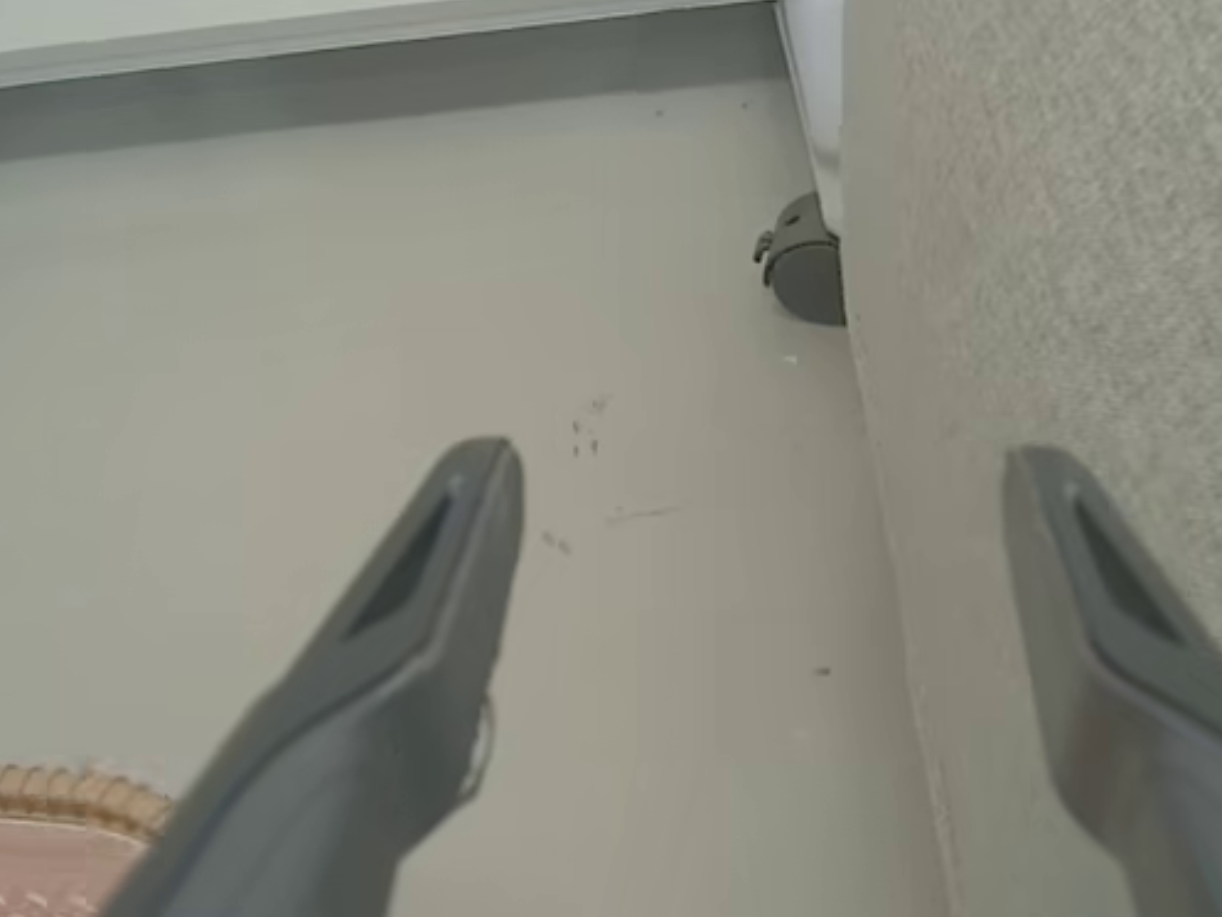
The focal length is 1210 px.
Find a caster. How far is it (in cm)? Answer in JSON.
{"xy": [797, 254], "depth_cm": 54.6}
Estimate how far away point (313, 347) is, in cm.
58.4
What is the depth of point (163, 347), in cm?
59.4
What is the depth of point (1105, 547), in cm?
9.6
